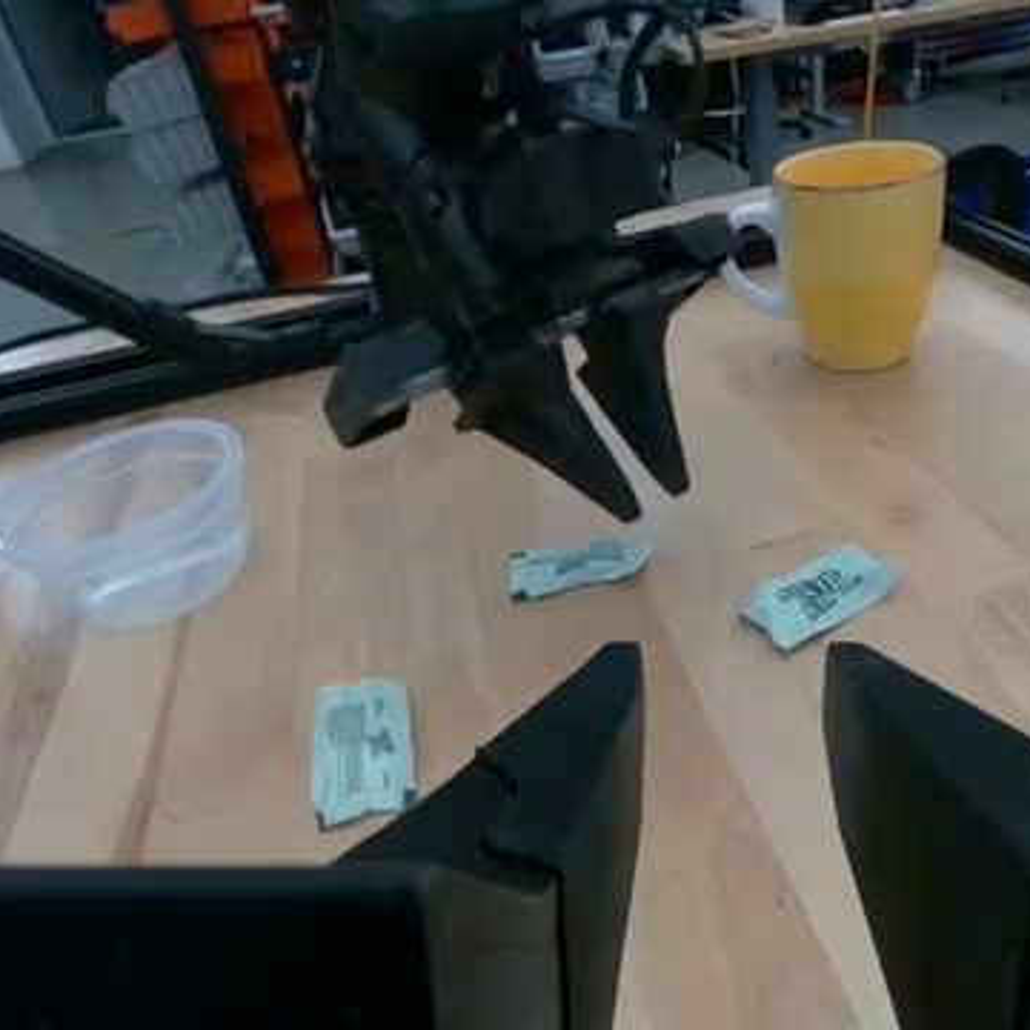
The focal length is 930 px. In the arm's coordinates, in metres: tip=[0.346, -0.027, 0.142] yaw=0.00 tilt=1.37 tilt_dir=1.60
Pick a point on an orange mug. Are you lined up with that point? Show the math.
Orange mug: pixel (856, 256)
Spot straight below the gripper: below the picture
Gap right in the picture ≈ 0.085 m
Gap up in the picture ≈ 0.365 m
Picture right, in the arm's axes = (cos(yaw), sin(yaw)) = (cos(0.00), sin(0.00)) = (1.000, 0.000)
Picture up, in the arm's axes = (-sin(yaw), cos(yaw)) = (0.000, 1.000)
Move = gap right * picture right + gap up * picture up = 0.085 * (1.000, 0.000) + 0.365 * (0.000, 1.000) = (0.085, 0.365) m
Goal = tip + move = (0.346, -0.027) + (0.085, 0.365) = (0.431, 0.338) m
Length of the move = sqrt(0.085^2 + 0.365^2) = 0.375 m
Lined up (within 0.02 m)? 0.375 >= 0.02, so no
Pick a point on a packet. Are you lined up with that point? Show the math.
Packet: pixel (576, 567)
Spot straight below the gripper: below the picture
Gap right in the picture ≈ -0.057 m
Gap up in the picture ≈ 0.227 m
Picture right, in the arm's axes = (cos(yaw), sin(yaw)) = (cos(0.00), sin(0.00)) = (1.000, 0.000)
Picture up, in the arm's axes = (-sin(yaw), cos(yaw)) = (0.000, 1.000)
Move = gap right * picture right + gap up * picture up = -0.057 * (1.000, 0.000) + 0.227 * (0.000, 1.000) = (-0.057, 0.227) m
Goal = tip + move = (0.346, -0.027) + (-0.057, 0.227) = (0.289, 0.200) m
Length of the move = sqrt((-0.057)^2 + 0.227^2) = 0.234 m
Lined up (within 0.02 m)? 0.234 >= 0.02, so no
